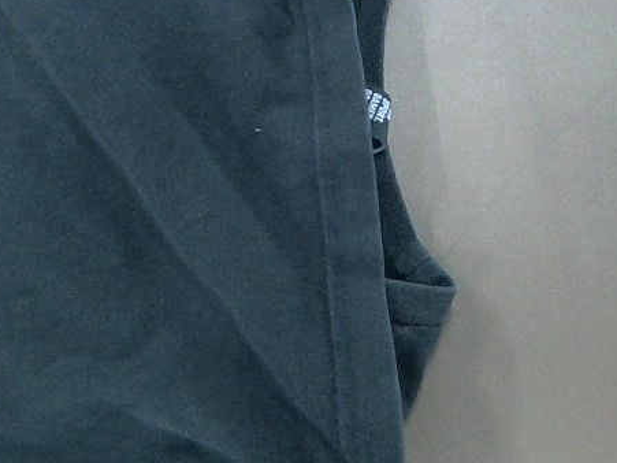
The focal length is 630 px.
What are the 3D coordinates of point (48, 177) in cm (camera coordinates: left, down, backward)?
(11.2, -2.3, -27.1)

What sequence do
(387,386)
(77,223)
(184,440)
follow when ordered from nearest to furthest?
(387,386), (184,440), (77,223)

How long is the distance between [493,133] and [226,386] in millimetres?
146

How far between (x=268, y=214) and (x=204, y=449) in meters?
0.092

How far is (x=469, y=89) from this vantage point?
261mm

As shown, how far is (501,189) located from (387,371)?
88 millimetres

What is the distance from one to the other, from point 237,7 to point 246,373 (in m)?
0.150

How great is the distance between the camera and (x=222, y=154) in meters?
0.255

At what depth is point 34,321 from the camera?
259 mm

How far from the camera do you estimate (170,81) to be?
264 mm

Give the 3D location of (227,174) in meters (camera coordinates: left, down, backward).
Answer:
(0.032, -0.023, -0.253)

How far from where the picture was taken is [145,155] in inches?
10.07

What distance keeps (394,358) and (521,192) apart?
8.5 centimetres

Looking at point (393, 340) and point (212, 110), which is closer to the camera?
point (393, 340)

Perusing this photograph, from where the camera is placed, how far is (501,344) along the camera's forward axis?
24.8cm

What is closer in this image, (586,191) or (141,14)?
(586,191)

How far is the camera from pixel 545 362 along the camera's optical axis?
24.5cm

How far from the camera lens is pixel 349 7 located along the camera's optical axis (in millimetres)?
249

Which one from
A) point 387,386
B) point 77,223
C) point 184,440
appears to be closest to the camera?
point 387,386

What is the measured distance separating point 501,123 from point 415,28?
0.055m

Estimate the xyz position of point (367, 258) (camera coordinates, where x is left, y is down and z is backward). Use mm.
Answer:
(-22, 10, -240)

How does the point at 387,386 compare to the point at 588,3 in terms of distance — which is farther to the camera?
the point at 588,3

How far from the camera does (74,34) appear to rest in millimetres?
271
